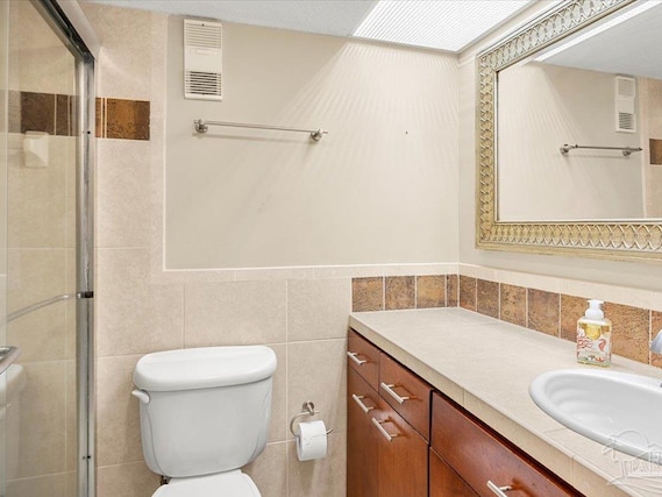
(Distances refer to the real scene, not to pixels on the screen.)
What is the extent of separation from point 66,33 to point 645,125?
5.58 ft

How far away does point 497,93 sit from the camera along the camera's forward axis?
1.70 metres

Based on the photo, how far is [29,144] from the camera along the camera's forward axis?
1057 millimetres

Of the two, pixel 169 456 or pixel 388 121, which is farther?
pixel 388 121

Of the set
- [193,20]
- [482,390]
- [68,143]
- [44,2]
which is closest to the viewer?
[482,390]

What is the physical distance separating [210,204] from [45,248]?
1.97 ft

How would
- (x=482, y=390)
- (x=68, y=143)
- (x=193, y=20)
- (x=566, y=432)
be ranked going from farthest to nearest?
(x=193, y=20), (x=68, y=143), (x=482, y=390), (x=566, y=432)

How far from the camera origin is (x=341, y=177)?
181cm

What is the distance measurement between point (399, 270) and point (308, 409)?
70 cm

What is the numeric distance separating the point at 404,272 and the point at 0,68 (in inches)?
58.5

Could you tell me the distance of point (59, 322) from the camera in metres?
1.29

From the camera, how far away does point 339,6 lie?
60.5 inches

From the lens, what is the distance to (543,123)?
1.49 m

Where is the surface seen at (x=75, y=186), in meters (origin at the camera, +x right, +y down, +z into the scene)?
(-0.83, -0.20, 1.40)

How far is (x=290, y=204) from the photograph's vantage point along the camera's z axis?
5.72 feet

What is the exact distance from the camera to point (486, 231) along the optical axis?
175cm

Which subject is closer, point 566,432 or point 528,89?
point 566,432

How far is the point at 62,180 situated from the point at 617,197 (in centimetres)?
164

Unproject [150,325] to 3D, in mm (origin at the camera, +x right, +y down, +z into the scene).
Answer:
(-674, 287, 1597)

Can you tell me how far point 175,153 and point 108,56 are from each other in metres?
0.41

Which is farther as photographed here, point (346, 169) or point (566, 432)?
point (346, 169)

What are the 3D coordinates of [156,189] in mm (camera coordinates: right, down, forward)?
(-653, -222, 1599)

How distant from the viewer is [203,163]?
1648 mm
